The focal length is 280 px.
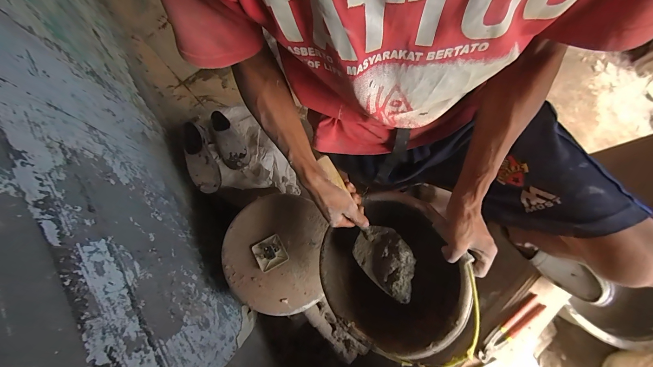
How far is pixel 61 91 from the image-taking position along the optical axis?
0.672 metres

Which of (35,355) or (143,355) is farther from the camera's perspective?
(143,355)

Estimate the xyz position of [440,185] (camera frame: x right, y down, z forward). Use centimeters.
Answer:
(26.7, 0.5, 65.0)

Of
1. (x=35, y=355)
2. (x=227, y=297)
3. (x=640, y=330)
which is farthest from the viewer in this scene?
(x=640, y=330)

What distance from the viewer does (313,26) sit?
0.822ft

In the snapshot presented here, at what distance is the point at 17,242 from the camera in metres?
0.374

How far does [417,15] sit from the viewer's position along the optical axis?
229mm

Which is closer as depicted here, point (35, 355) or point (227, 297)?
point (35, 355)

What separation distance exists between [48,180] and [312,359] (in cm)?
101.1

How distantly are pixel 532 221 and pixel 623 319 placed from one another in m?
1.099

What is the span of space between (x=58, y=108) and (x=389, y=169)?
0.748 metres

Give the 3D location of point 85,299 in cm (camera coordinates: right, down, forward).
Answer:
(-36.7, 17.7, 42.1)

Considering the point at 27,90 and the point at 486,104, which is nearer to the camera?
the point at 486,104

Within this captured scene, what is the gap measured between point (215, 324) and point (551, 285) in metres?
0.882

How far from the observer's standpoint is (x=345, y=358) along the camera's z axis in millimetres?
817

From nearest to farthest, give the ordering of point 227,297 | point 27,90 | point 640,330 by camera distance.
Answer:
point 27,90, point 227,297, point 640,330

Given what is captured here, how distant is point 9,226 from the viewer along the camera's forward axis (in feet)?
1.226

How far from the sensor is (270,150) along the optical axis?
3.474 ft

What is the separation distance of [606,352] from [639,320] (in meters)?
0.180

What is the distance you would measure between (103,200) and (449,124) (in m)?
0.713

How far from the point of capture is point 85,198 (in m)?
0.542

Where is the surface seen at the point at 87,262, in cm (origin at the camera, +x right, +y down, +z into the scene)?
(-39.8, 13.1, 46.0)

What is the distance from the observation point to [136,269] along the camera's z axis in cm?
56.3
